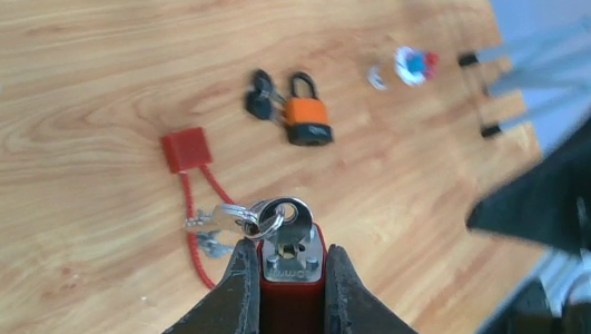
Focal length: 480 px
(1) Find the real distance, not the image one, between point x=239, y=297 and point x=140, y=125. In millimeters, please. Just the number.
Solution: 309
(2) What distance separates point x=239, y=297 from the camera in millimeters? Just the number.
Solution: 96
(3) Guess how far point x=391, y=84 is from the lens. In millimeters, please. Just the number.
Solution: 555
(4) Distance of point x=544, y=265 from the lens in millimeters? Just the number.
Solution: 705
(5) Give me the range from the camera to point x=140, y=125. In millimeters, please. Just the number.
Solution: 379
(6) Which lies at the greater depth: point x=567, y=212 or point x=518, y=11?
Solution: point x=518, y=11
